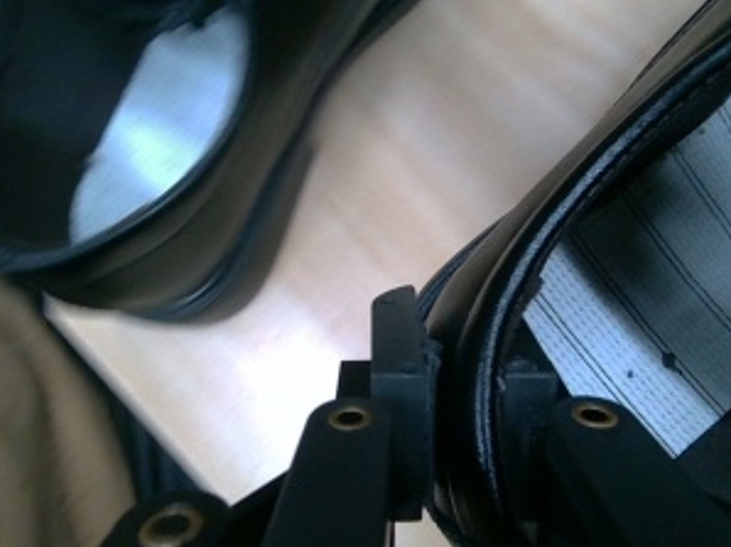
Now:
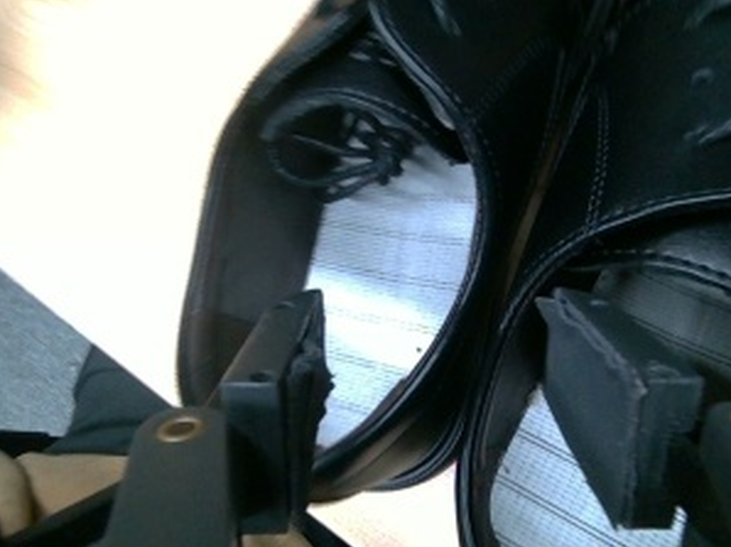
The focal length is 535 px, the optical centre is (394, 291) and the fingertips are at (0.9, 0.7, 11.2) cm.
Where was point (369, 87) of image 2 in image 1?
out of view
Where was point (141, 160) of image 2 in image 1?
out of view
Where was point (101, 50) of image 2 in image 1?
out of view
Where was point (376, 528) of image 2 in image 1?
[148, 370]
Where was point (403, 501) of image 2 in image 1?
[181, 350]
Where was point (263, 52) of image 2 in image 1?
out of view
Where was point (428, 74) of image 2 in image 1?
out of view
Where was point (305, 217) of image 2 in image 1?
[121, 49]
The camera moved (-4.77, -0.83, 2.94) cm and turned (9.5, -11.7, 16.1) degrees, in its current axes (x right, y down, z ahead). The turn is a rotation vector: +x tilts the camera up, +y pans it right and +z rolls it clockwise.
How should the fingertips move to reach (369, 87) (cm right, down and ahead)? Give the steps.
Same point in image 1: out of view, so can't triangulate
Estimated depth ≈ 15.2 cm
Right of the camera = (x - centre x) * depth / focal length = (369 - 394) * 15.2 / 535 = -0.7 cm
Down from the camera = (y - centre y) * depth / focal length = (87 - 291) * 15.2 / 535 = -5.8 cm
Offset = (right, down, depth) - fingertips = (-0.7, -5.8, 15.2) - (0.9, 0.7, 11.2) = (-1.6, -6.5, 4.0) cm
If I closed now, would that point be between the fingertips? no
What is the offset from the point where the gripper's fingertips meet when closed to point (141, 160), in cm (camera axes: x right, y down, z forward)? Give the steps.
Same point in image 1: out of view, so can't triangulate
Estimated depth ≈ 26.2 cm
Right of the camera = (x - centre x) * depth / focal length = (141 - 394) * 26.2 / 535 = -12.4 cm
Down from the camera = (y - centre y) * depth / focal length = (160 - 291) * 26.2 / 535 = -6.4 cm
Offset = (right, down, depth) - fingertips = (-12.4, -6.4, 26.2) - (0.9, 0.7, 11.2) = (-13.3, -7.1, 15.0) cm
If I closed now, would that point be between the fingertips? no
